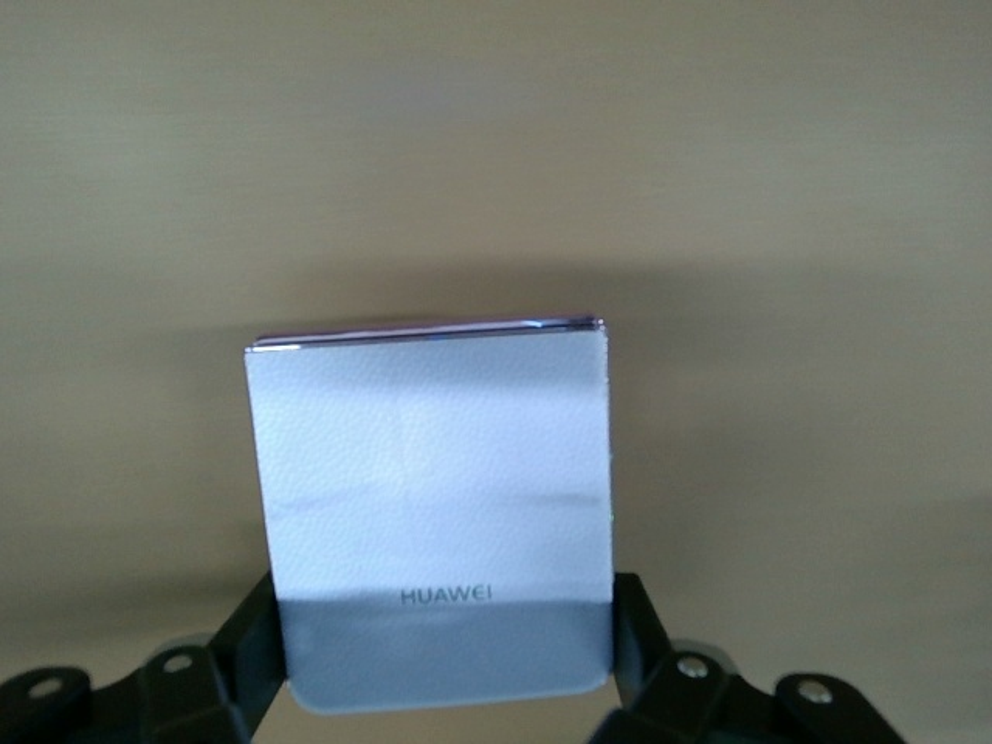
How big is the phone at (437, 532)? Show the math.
Real size ≈ 8.3 cm
Opposite edges: (424, 324), (449, 704)
Size in the image = √((449 − 424)² + (704 − 324)²) = 381 px
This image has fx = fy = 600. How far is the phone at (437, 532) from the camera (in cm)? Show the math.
Distance from the camera = focal length × real size ÷ size in the image = 600 × 8.3 ÷ 381 = 13.1 cm
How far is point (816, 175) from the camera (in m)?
0.185
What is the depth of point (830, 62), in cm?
17.7
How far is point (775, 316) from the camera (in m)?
0.193
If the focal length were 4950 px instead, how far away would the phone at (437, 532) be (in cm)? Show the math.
Distance from the camera = focal length × real size ÷ size in the image = 4950 × 8.3 ÷ 381 = 107.8 cm
